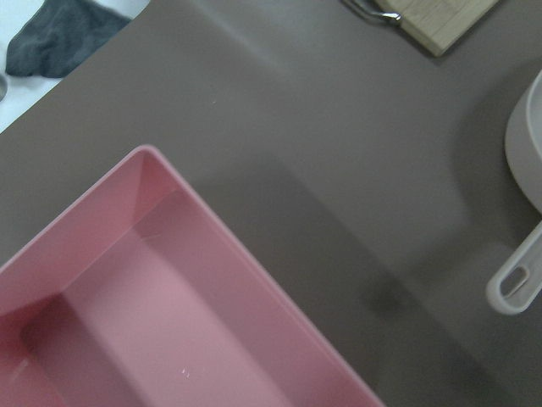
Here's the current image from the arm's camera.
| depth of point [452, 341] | 15 inches |
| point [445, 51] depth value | 17 inches |
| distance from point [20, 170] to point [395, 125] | 17 inches |
